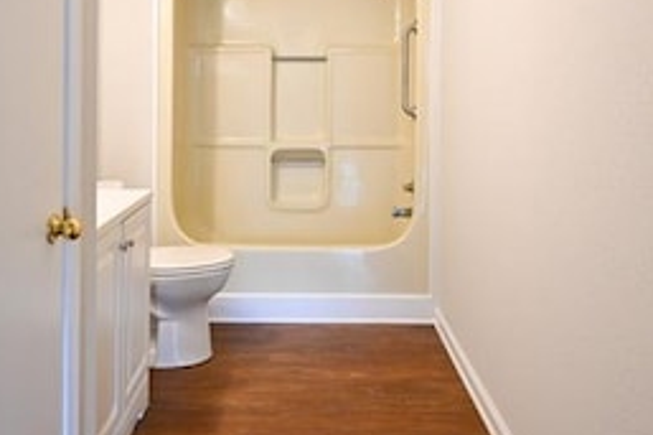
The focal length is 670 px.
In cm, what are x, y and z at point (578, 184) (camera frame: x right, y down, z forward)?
(61, -9, 165)

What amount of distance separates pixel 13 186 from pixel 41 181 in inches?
5.0

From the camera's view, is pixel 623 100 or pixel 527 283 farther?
pixel 527 283

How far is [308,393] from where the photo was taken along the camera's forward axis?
282cm

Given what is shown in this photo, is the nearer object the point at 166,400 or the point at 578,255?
the point at 578,255

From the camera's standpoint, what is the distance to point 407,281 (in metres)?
3.67

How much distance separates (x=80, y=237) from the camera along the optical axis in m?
1.57

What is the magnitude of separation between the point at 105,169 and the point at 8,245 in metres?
2.37

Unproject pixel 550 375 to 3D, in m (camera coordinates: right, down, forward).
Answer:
(0.59, 0.40, 1.91)

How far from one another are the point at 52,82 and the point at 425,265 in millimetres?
2566

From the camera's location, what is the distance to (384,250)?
11.9 ft

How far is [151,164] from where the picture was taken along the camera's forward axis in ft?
11.5

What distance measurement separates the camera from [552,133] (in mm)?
1809

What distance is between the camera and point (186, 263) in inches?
113

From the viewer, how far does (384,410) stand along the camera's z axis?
8.79 feet

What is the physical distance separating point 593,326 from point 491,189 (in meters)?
0.96

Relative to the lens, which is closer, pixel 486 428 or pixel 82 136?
pixel 82 136

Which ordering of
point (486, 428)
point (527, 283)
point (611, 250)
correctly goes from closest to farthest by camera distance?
point (611, 250)
point (527, 283)
point (486, 428)

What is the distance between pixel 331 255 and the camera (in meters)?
3.64

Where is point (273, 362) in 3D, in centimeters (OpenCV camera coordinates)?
(-24, 61, 312)

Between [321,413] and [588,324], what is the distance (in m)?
1.27

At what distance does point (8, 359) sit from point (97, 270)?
0.58 m

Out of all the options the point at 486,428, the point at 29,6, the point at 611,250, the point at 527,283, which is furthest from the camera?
the point at 486,428
